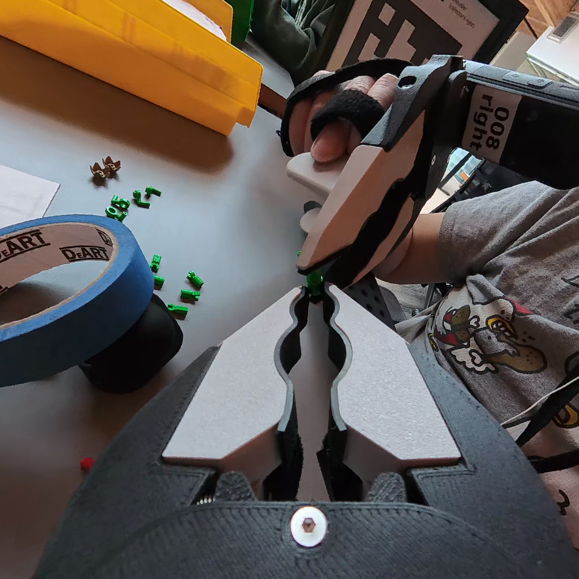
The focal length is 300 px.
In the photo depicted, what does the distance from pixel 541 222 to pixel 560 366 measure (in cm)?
14.7

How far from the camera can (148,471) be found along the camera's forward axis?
2.46 inches

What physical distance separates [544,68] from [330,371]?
21.310ft

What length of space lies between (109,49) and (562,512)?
62.8 cm

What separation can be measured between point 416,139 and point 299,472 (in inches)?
8.42

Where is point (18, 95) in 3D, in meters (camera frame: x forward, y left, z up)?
(0.305, 0.232, 0.166)

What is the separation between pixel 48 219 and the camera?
0.626ft

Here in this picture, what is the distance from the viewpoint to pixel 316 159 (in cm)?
16.6

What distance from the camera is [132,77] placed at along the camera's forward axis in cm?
39.1

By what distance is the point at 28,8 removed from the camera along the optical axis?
0.33m

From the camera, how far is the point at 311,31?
838 mm

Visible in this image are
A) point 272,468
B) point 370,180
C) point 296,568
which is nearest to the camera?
point 296,568

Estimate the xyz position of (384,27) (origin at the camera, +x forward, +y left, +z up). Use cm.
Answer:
(50.2, -15.3, 40.7)

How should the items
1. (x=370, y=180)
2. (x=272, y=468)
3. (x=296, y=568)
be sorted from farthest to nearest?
(x=370, y=180)
(x=272, y=468)
(x=296, y=568)

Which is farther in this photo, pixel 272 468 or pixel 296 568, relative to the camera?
pixel 272 468

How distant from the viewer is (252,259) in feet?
1.05

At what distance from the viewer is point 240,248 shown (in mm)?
321

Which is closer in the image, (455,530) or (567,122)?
(455,530)

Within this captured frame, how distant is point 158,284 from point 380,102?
191 mm

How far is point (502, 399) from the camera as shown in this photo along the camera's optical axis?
27.5 centimetres

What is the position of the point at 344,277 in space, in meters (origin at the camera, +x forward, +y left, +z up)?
(0.158, -0.030, 0.006)
